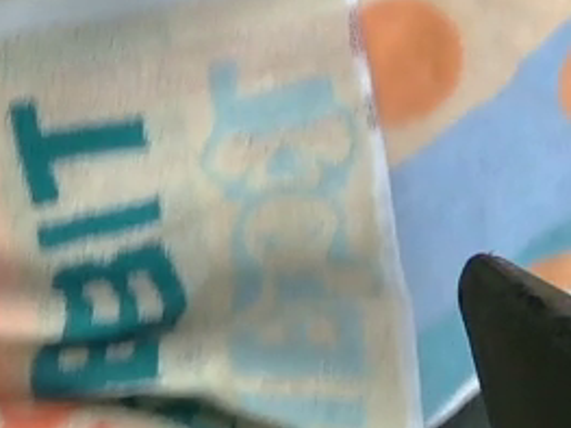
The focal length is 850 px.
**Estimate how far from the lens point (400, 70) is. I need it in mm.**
290mm

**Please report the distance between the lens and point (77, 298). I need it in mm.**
260mm

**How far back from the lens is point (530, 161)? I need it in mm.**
317mm

